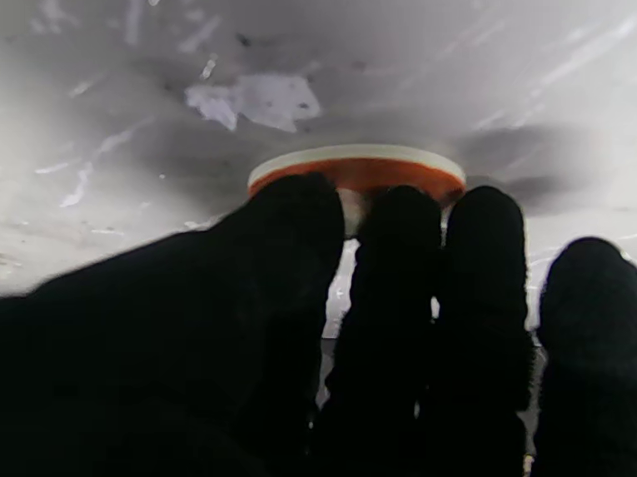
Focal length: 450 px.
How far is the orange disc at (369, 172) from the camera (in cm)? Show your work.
Real size ≈ 4.8 cm
Edges: (255, 167), (466, 177)
Apparent size = sqrt((466 - 255)^2 + (177 - 167)^2) = 211 px
Depth = focal length * real size / apparent size = 450 * 4.8 / 211 = 10.2 cm
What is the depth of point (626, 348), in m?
0.090
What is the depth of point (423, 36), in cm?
6.4
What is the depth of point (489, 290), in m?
0.104
